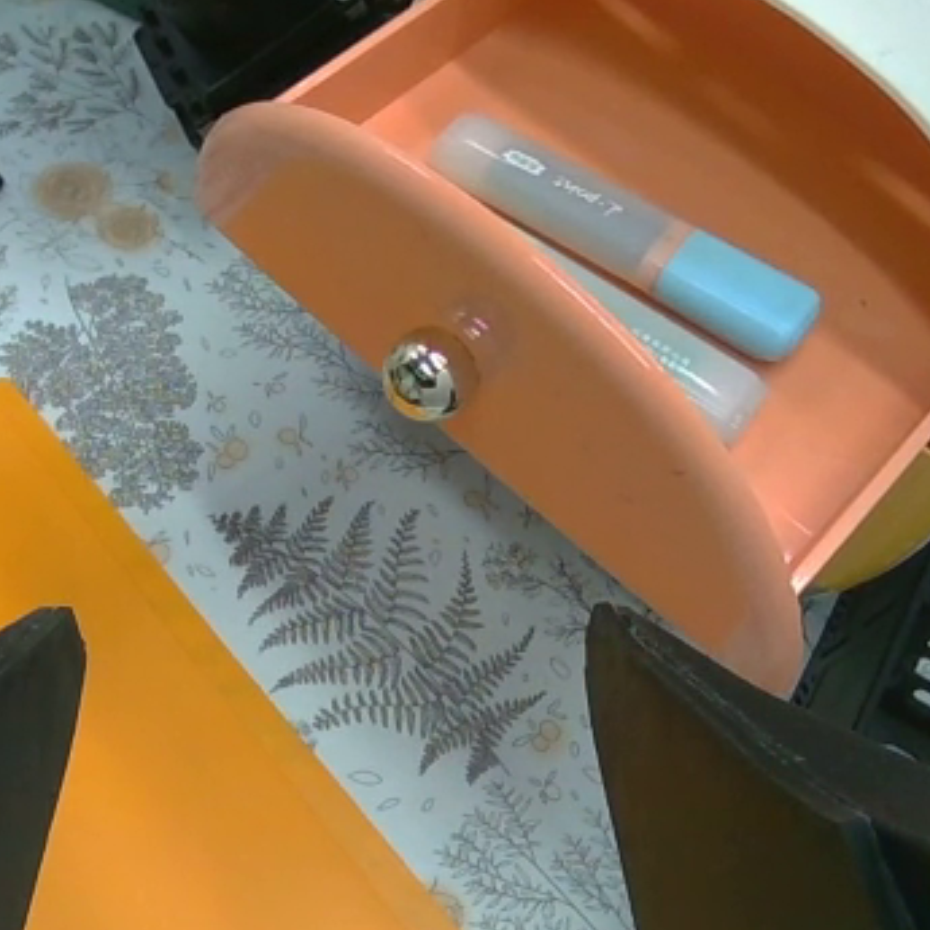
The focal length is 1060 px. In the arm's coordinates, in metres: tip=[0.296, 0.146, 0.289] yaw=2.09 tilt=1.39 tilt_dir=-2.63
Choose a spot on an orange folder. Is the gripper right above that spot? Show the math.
Orange folder: pixel (152, 729)
Where the gripper would land: (309, 917)
Error right in the image ~ -0.063 m
Error up in the image ~ 0.068 m
Image right, in the arm's axes = (cos(yaw), sin(yaw)) = (cos(2.09), sin(2.09)) = (-0.496, 0.868)
Image up, in the arm's axes = (-sin(yaw), cos(yaw)) = (-0.868, -0.496)
Move = error right * image right + error up * image up = -0.063 * (-0.496, 0.868) + 0.068 * (-0.868, -0.496) = (-0.028, -0.088) m
Target = tip + move = (0.296, 0.146) + (-0.028, -0.088) = (0.268, 0.058) m
Length of the move = sqrt((-0.028)**2 + (-0.088)**2) = 0.092 m
Lined up (within 0.02 m)? 0.092 >= 0.02, so no
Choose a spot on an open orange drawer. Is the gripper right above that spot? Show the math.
Open orange drawer: pixel (556, 459)
Where the gripper would land: (309, 917)
Error right in the image ~ 0.055 m
Error up in the image ~ 0.074 m
Image right, in the arm's axes = (cos(yaw), sin(yaw)) = (cos(2.09), sin(2.09)) = (-0.496, 0.868)
Image up, in the arm's axes = (-sin(yaw), cos(yaw)) = (-0.868, -0.496)
Move = error right * image right + error up * image up = 0.055 * (-0.496, 0.868) + 0.074 * (-0.868, -0.496) = (-0.092, 0.011) m
Target = tip + move = (0.296, 0.146) + (-0.092, 0.011) = (0.204, 0.157) m
Length of the move = sqrt((-0.092)**2 + 0.011**2) = 0.093 m
Lined up (within 0.02 m)? 0.093 >= 0.02, so no
